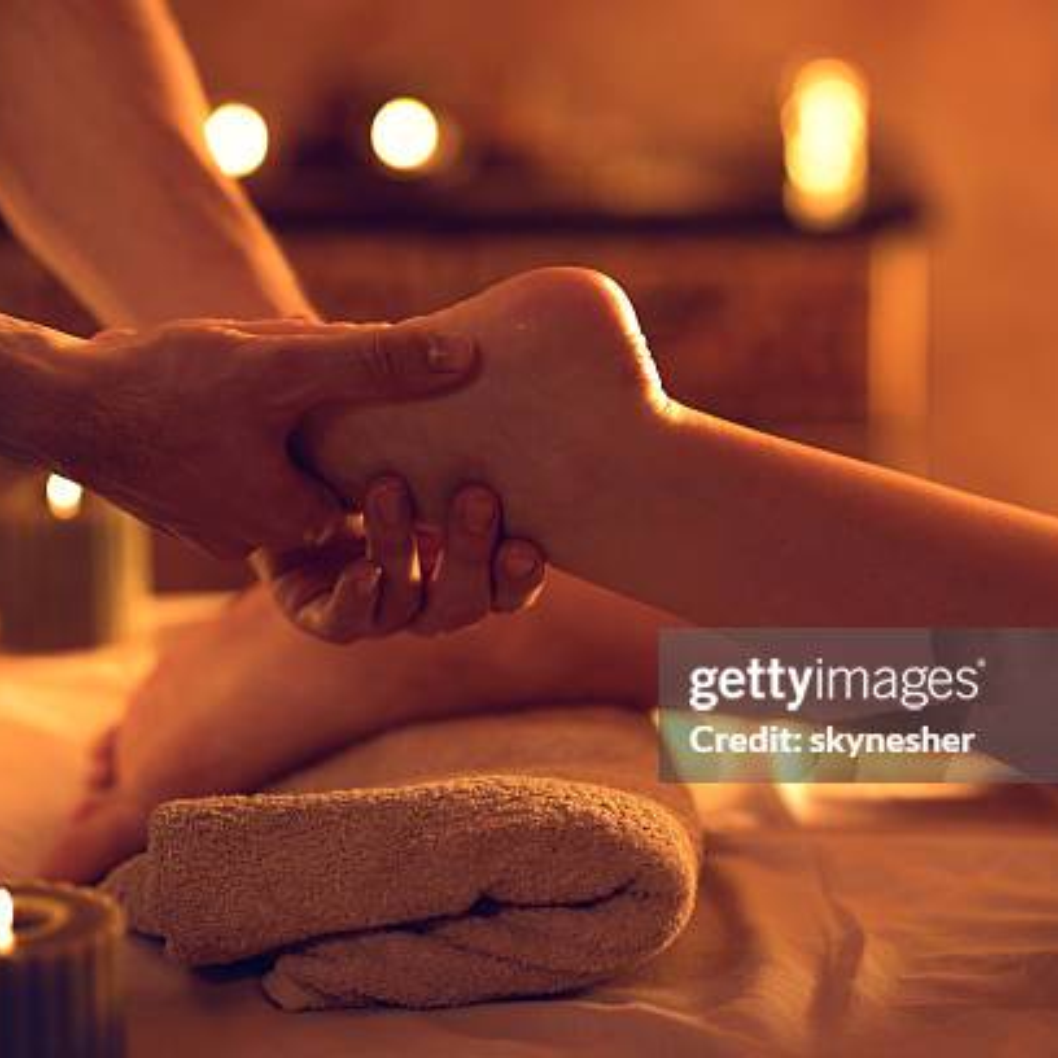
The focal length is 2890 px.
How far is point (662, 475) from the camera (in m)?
0.981
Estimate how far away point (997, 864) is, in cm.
100.3
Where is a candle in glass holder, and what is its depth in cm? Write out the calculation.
Pixel: (63, 566)
Edges: (16, 481), (105, 641)
Apparent span = √((105 − 16)² + (641 − 481)²) = 183 px
True span ≈ 8.1 cm
Depth = focal length × true span / apparent span = 2890 × 8.1 / 183 = 127.9 cm
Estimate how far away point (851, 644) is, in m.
0.980
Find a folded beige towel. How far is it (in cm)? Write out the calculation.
Pixel: (434, 864)
Edges: (123, 901), (698, 833)
Apparent span = √((698 − 123)² + (901 − 833)²) = 579 px
True span ≈ 17.6 cm
Depth = focal length × true span / apparent span = 2890 × 17.6 / 579 = 87.8 cm
